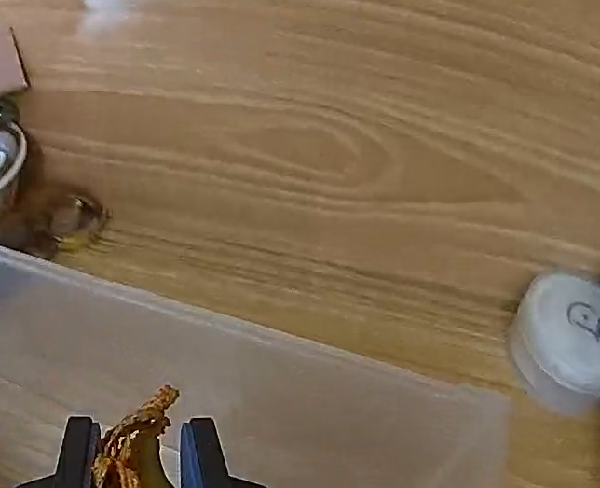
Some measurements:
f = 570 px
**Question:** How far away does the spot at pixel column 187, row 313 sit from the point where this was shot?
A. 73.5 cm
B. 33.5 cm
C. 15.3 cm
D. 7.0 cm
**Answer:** C.

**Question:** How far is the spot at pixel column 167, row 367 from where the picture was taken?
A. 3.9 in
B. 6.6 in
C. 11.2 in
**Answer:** B.

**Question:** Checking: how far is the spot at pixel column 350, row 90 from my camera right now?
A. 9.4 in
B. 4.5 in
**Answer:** A.

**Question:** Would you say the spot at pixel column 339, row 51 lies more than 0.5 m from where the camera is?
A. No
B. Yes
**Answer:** A.

